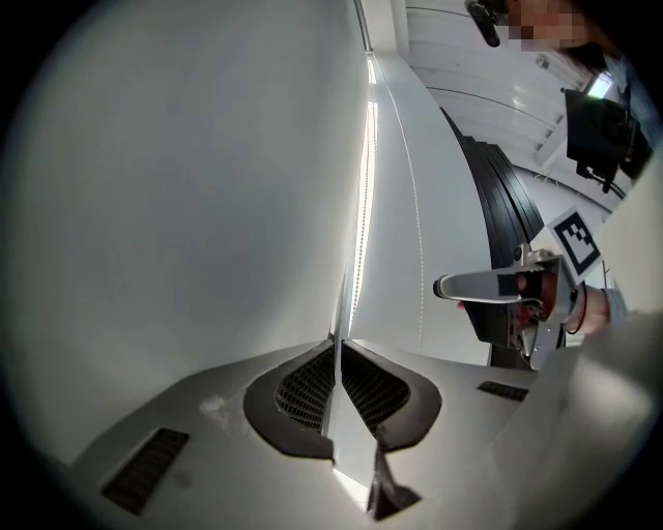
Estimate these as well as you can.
Operator: Give me the depth of pixel [473, 313].
A: 4.4 cm B: 8.0 cm C: 2.4 cm D: 14.6 cm
Robot: D
